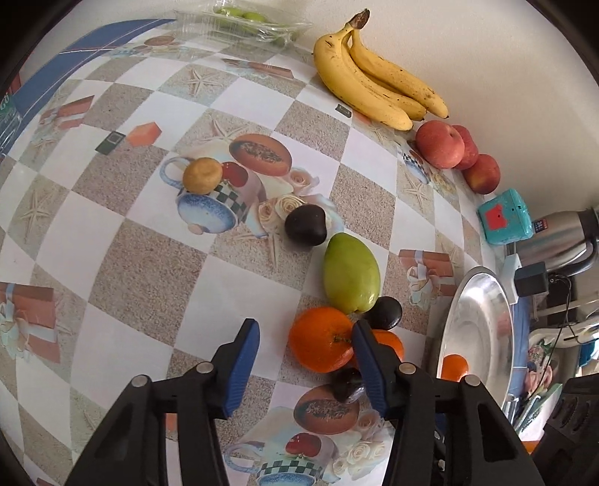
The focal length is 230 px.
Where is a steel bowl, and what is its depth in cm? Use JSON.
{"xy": [477, 331], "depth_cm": 23.3}
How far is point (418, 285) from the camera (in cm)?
20.1
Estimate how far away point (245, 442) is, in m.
0.112
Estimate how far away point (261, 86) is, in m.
0.189
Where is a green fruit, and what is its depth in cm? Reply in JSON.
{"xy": [350, 272], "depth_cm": 13.4}
